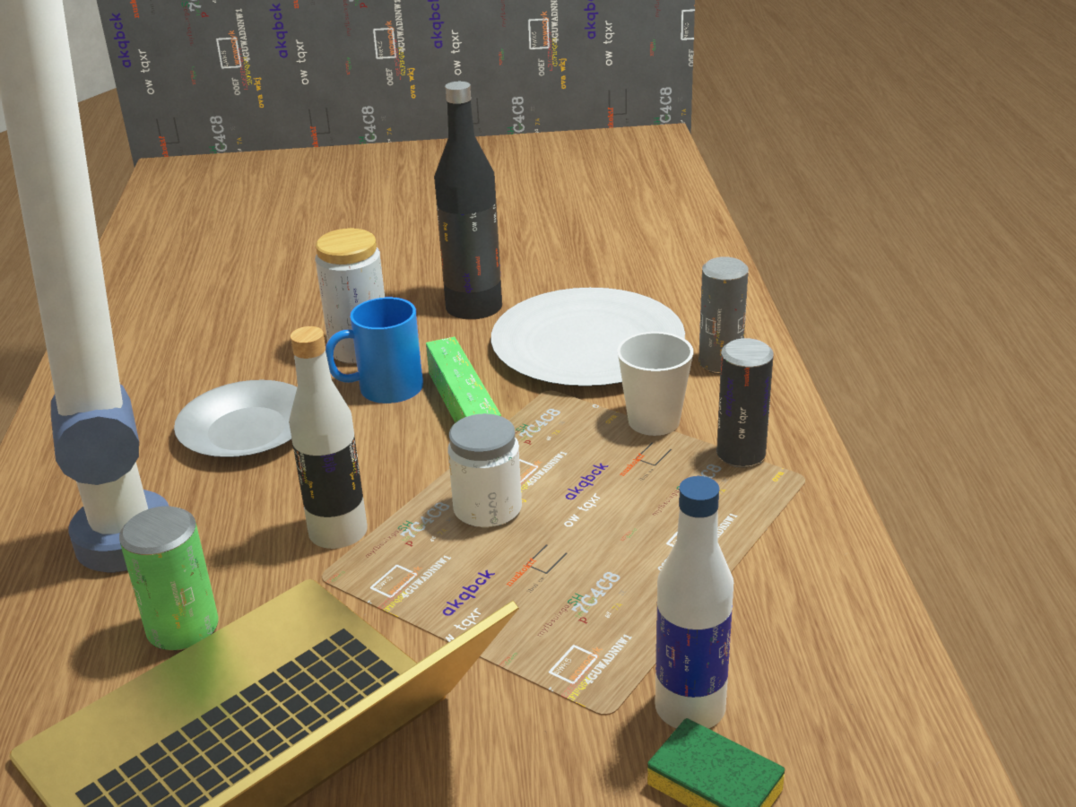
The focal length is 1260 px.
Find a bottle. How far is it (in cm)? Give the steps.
Pixel: (694, 613)
Endpoints: (657, 601), (732, 603)
Apparent size = √((732 - 657)² + (603 - 601)²) = 75 px
True size ≈ 5.8 cm
Distance = focal length × true size / apparent size = 1260 × 5.8 / 75 = 97.4 cm
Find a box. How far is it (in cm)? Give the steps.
Pixel: (457, 380)
Endpoints: (440, 393), (475, 372)
Apparent size = √((475 - 440)² + (393 - 372)²) = 41 px
True size ≈ 4.9 cm
Distance = focal length × true size / apparent size = 1260 × 4.9 / 41 = 150.6 cm
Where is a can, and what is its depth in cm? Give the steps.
Pixel: (721, 308)
Endpoints: (719, 373), (726, 257)
Apparent size = √((726 - 719)² + (373 - 257)²) = 116 px
True size ≈ 14.0 cm
Distance = focal length × true size / apparent size = 1260 × 14.0 / 116 = 152.1 cm
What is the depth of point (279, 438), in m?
1.415
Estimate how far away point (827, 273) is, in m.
3.121
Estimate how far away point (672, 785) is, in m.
0.981
